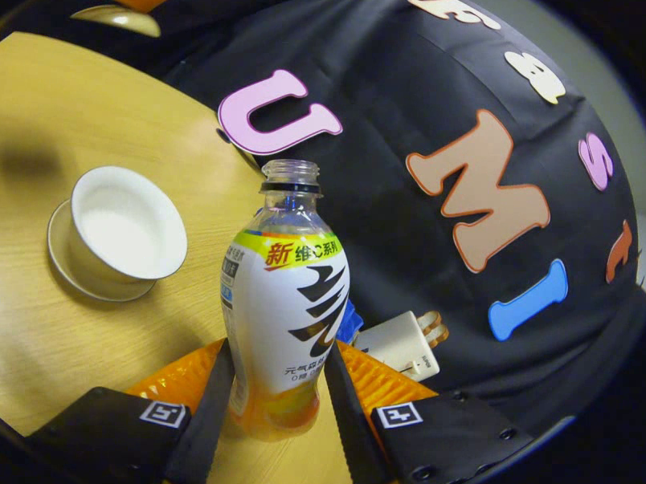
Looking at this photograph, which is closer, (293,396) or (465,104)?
(293,396)

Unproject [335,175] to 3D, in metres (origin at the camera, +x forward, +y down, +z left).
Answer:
(0.606, -0.184, -0.034)

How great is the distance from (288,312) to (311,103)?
2.202 ft

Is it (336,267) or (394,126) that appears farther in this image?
(394,126)

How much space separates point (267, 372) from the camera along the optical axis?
0.310 ft

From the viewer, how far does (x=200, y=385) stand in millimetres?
82

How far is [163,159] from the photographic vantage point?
0.315 metres

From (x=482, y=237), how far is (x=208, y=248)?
57.2 centimetres

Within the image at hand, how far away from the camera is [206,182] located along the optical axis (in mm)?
399

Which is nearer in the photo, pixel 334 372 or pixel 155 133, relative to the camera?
pixel 334 372

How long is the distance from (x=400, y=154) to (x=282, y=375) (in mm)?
588

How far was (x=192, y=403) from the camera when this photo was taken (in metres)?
0.069

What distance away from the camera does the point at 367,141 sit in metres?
0.577

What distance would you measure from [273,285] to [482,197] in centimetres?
60.1

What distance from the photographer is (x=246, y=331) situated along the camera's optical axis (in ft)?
0.295

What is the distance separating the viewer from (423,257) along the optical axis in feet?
1.862

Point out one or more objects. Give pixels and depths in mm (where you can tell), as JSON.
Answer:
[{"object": "toaster", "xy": [407, 343]}, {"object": "lid", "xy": [115, 16]}, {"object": "white teacup", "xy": [125, 226]}, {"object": "uncapped bottle", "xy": [286, 290], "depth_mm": 85}]

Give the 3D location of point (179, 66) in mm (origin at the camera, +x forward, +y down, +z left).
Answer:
(517, -626, 419)
